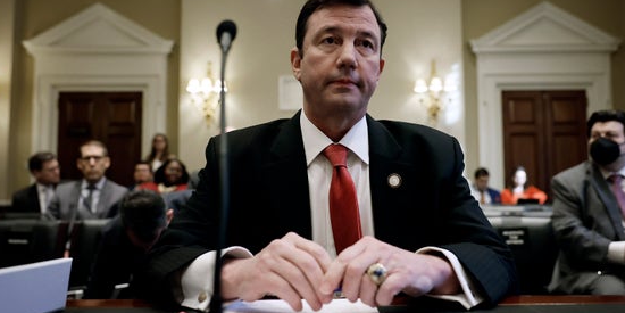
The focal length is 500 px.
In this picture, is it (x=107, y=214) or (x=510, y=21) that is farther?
(x=510, y=21)

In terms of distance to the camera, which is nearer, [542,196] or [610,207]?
[610,207]

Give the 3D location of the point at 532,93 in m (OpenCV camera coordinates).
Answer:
(3.08, -0.88, 7.04)

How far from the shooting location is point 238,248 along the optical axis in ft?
3.27

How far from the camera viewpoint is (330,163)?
1308 millimetres

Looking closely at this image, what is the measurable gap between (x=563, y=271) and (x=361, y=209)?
168cm

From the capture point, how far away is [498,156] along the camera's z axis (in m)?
6.95

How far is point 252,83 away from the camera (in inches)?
262

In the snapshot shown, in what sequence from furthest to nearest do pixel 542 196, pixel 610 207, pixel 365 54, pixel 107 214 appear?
pixel 542 196
pixel 107 214
pixel 610 207
pixel 365 54

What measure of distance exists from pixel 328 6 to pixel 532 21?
21.6 ft

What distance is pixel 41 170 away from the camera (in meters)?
4.93

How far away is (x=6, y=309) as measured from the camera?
750 millimetres

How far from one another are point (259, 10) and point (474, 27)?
300 cm

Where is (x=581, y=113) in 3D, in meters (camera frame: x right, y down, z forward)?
(3.75, -0.60, 7.00)

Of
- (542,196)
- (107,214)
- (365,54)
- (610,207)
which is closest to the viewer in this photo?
(365,54)

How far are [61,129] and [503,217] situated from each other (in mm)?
6720

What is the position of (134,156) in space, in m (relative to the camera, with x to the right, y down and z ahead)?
(-2.49, 0.00, 7.08)

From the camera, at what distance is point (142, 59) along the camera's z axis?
23.1 ft

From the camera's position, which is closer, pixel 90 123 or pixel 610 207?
pixel 610 207

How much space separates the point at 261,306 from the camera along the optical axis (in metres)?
0.89

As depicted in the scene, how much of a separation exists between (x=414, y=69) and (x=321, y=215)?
5.69 meters

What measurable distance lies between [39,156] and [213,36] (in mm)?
2744

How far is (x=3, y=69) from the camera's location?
696cm
